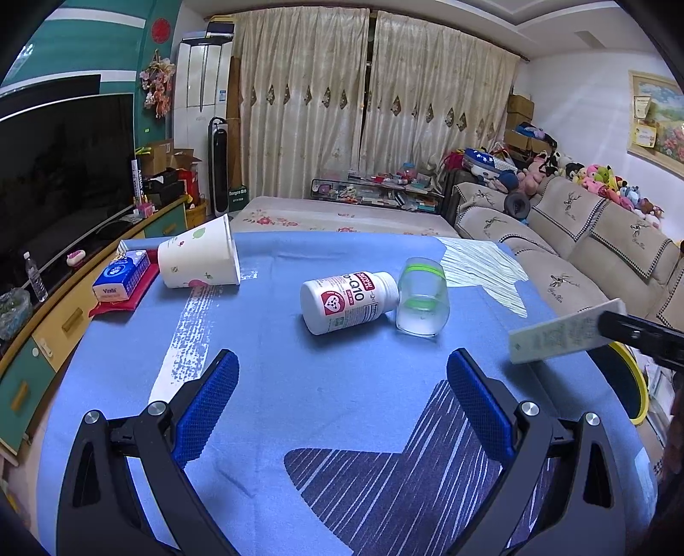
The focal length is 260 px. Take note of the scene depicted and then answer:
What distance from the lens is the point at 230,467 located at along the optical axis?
0.122 metres

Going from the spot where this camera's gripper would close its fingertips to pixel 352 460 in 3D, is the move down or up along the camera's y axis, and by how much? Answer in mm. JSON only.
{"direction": "down", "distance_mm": 78}

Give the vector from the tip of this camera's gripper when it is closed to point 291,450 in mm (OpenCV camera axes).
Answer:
(-30, 72, 9)

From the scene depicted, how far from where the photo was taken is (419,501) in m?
0.114

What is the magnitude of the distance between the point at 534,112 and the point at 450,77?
1.006 meters

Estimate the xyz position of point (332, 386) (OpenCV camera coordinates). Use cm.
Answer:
(-0.5, 7.8, 18.7)

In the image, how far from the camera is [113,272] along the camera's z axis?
216mm

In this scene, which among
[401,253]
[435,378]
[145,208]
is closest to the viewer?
[435,378]

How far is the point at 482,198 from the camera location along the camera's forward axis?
1778 millimetres

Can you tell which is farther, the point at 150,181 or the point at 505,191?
the point at 505,191

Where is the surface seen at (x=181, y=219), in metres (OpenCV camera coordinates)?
(-1.207, -0.474, 1.702)

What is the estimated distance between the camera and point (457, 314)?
0.271 metres

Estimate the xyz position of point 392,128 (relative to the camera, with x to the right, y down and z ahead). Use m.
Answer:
(0.541, -1.577, 2.339)

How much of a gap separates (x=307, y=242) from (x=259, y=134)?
2533 mm

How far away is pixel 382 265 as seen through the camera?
0.332 m

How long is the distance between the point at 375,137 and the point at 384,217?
102.9 cm

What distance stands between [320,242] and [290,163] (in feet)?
8.039

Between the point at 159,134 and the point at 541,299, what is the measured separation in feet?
8.790

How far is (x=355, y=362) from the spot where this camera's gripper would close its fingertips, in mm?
85

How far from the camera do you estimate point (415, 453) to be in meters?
0.143

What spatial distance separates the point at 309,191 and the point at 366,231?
1073mm

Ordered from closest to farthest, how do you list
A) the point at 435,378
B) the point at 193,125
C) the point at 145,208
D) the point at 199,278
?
1. the point at 435,378
2. the point at 199,278
3. the point at 145,208
4. the point at 193,125

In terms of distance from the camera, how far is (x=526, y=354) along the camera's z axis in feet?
0.615

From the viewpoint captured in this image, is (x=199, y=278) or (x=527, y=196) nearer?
(x=199, y=278)

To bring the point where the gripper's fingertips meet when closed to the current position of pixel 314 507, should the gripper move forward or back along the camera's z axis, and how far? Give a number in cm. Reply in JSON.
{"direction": "back", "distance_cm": 2.2}

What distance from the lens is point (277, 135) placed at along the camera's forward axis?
2.287 metres

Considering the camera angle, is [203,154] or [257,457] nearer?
[257,457]
